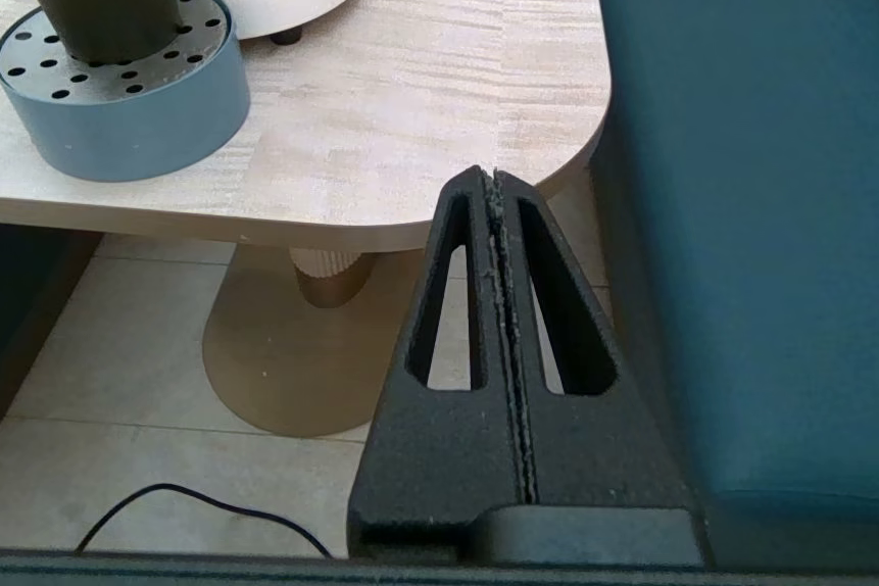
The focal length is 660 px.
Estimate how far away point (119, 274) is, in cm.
119.9
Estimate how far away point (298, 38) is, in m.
0.432
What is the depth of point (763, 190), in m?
0.766
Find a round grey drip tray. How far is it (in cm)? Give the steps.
Pixel: (127, 119)
Edges: (15, 107), (242, 66)
Span in the image = √((242 - 15)² + (107 - 66)²) = 231 px
Real span ≈ 11.1 cm
Distance = focal length · real span / span in the image = 660 · 11.1 / 231 = 31.7 cm
